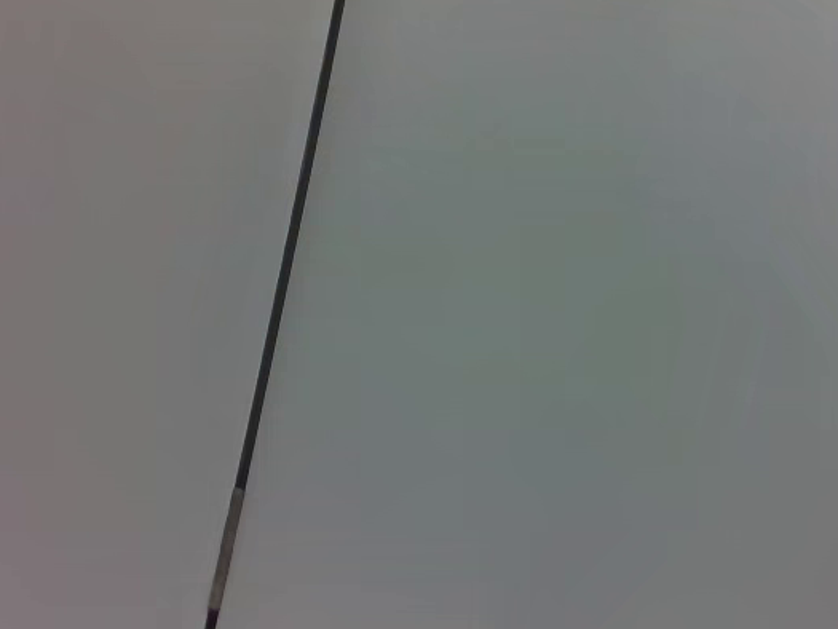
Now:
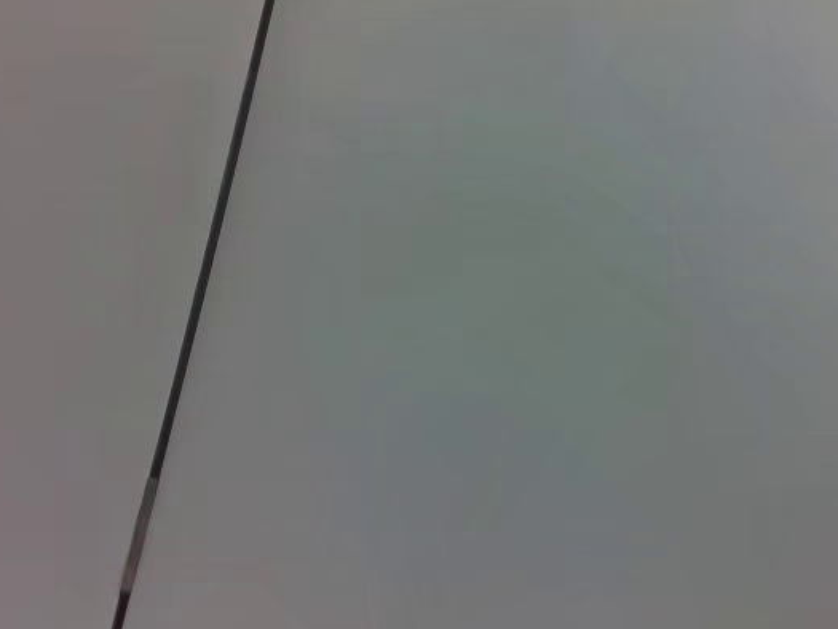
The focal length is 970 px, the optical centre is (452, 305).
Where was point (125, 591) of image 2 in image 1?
[213, 609]
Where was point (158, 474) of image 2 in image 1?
[244, 485]
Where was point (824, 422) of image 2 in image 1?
out of view
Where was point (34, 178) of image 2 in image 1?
[107, 177]
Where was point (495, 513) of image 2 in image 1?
[600, 520]
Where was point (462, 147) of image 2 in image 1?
[550, 130]
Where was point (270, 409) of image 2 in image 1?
[357, 414]
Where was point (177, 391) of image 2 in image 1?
[261, 397]
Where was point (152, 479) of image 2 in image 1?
[237, 490]
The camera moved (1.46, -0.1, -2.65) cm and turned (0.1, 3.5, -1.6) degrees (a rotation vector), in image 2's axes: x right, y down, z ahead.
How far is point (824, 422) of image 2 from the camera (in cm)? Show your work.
In image 1: out of view, so can't triangulate
Depth: about 44.3 cm
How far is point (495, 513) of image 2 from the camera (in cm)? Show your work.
In image 1: (600, 520)
Lens distortion: small
Without the rotation = (600, 520) rotated by (-0.1, -3.5, 1.6) degrees = (534, 523)
Parallax in x = 534 - 495 = 39 px
Pixels from centre = 534 - 452 = 82 px
Depth = (focal length * move right - pixels from centre * move ahead) / parallax = (970 * 1.46 - 82 * (-2.65)) / 39 = (1416.2 - (-217.3)) / 39 = 1633.5 / 39 = 41.9 cm
